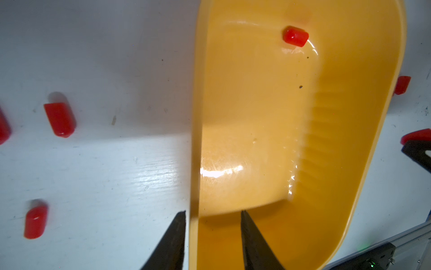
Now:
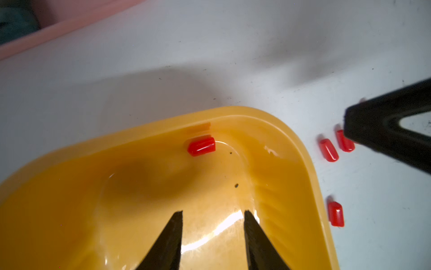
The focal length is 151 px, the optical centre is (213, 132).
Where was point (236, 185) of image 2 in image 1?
[300, 87]
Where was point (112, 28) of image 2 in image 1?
out of view
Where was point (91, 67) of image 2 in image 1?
out of view
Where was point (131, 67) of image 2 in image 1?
out of view
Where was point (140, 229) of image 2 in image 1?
[229, 86]
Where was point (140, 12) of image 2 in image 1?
out of view
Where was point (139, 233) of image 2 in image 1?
[228, 89]
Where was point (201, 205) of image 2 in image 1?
[274, 88]
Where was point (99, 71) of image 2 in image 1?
out of view
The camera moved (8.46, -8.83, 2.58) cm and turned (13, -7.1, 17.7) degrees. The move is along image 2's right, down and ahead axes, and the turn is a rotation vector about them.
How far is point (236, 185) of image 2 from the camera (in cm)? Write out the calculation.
Match in image 1: (300, 87)
Lens distortion: small
Without the rotation = (300, 87) rotated by (-13, 7.1, -17.7) degrees = (307, 93)
Parallax in y = 93 - 185 = -92 px
Pixels from centre = 93 - 132 = -39 px
Depth = (focal length · move down - pixels from centre · move ahead) / parallax = (151 · (-8.83) - (-39) · 2.58) / (-92) = (-1333.33 - (-100.62)) / (-92) = -1232.71 / (-92) = 13.4 cm
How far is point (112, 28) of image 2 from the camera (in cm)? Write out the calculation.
Match in image 1: out of view, so can't triangulate
Depth by eye ≈ 12.4 cm
